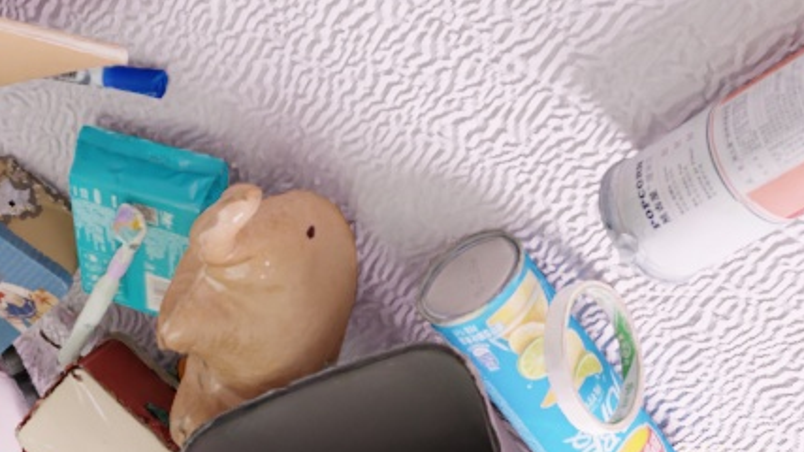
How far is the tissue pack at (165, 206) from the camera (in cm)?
103.8
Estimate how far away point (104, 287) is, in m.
1.046
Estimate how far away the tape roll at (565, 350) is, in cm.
96.2
